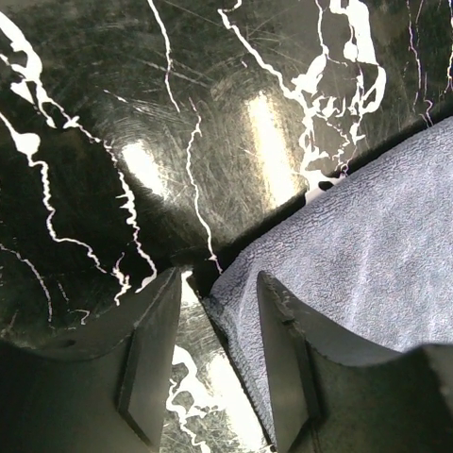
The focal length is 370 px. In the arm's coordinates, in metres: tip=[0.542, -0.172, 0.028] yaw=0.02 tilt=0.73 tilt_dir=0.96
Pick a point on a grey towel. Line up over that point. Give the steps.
Grey towel: pixel (404, 254)
Going straight down, the gripper lands at: (205, 267)
Error right in the picture ~ 0.115 m
Error up in the picture ~ -0.009 m (measured in the arm's xy plane; from this camera angle, the point appears above the landing spot)
Picture right, in the arm's axes = (cos(yaw), sin(yaw)) = (cos(0.02), sin(0.02)) = (1.000, 0.020)
Picture up, in the arm's axes = (-sin(yaw), cos(yaw)) = (-0.020, 1.000)
Move = error right * picture right + error up * picture up = 0.115 * (1.000, 0.020) + (-0.009) * (-0.020, 1.000) = (0.115, -0.007) m
Target = tip + move = (0.542, -0.172) + (0.115, -0.007) = (0.657, -0.179) m
Distance to move = sqrt(0.115**2 + (-0.007)**2) = 0.115 m
Already lined up (within 0.02 m)? 0.115 >= 0.02, so no
